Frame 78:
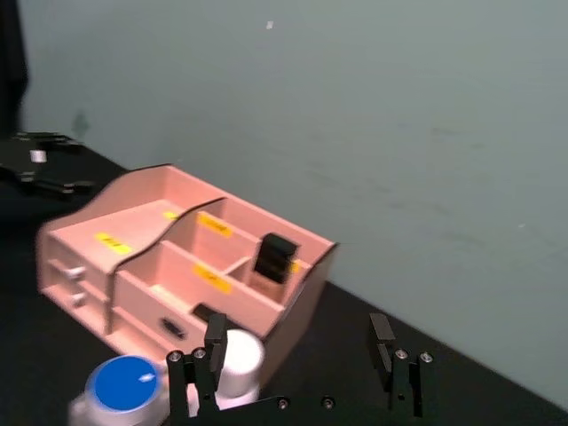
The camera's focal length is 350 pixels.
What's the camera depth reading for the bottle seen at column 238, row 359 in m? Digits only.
0.220
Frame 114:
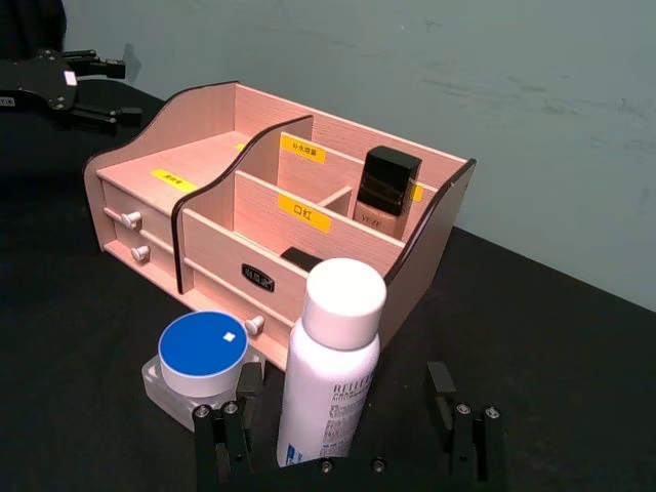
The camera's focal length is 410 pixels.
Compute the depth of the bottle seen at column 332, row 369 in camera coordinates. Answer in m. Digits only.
0.175
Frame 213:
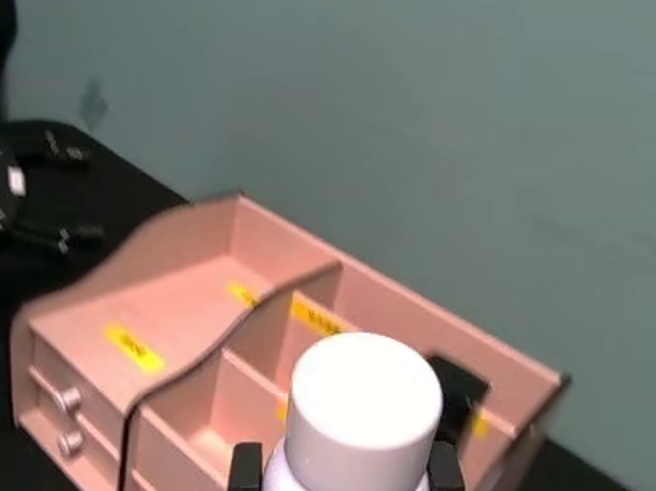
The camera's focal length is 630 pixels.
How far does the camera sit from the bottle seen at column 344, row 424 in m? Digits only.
0.131
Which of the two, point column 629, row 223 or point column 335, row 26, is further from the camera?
point column 335, row 26
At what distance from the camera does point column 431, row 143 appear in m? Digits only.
0.564
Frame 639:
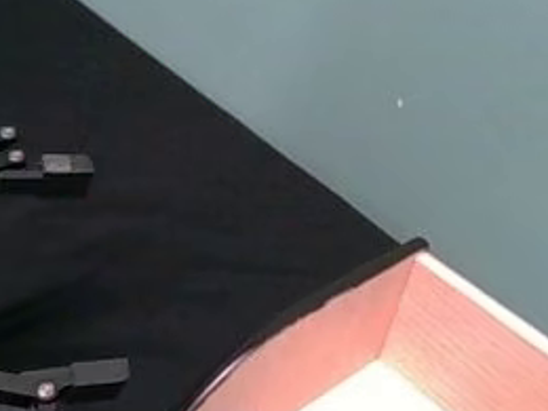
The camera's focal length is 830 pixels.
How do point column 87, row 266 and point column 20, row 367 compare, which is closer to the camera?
point column 20, row 367
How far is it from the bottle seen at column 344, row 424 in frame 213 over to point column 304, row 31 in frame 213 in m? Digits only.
0.555
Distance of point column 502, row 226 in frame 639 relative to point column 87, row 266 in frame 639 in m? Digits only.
0.232
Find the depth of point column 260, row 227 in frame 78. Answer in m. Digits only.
0.457
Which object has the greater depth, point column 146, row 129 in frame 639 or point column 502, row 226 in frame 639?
point column 146, row 129 in frame 639
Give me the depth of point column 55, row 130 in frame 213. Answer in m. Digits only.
0.898
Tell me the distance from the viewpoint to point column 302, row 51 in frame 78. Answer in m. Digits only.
0.540
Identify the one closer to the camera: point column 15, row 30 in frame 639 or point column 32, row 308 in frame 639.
point column 32, row 308 in frame 639
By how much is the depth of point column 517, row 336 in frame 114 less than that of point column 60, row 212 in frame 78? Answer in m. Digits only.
0.205
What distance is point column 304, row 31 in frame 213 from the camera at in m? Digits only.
0.627
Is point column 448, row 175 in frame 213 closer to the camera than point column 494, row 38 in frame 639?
No.
